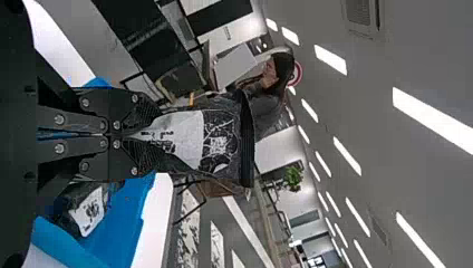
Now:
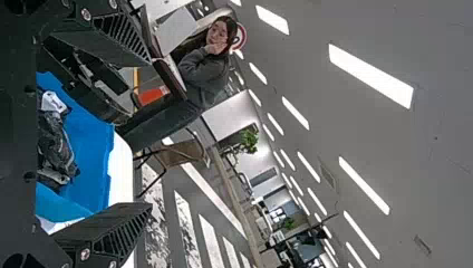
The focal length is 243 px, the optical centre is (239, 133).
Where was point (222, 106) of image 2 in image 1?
[270, 139]
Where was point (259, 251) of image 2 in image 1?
out of view
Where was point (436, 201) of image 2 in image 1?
out of view
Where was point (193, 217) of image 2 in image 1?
[226, 253]
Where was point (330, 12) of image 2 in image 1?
[396, 54]
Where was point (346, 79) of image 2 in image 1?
[411, 126]
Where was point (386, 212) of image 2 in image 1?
out of view
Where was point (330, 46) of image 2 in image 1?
[395, 90]
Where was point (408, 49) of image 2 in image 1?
out of view
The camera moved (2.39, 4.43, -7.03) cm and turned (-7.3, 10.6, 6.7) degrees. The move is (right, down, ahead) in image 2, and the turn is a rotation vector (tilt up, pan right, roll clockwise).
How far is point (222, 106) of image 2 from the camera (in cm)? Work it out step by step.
Same point in image 1: (270, 139)
Lens distortion: small
Without the rotation = (270, 139) rotated by (7.3, -10.6, -6.7) degrees = (224, 107)
Parallax in x = 224 − 222 = 2 px, too small to triangulate
Estimated depth ≈ 825.2 cm
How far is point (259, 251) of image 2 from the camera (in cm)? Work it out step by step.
Same point in image 1: out of view, so can't triangulate
Estimated depth ≈ 639.7 cm
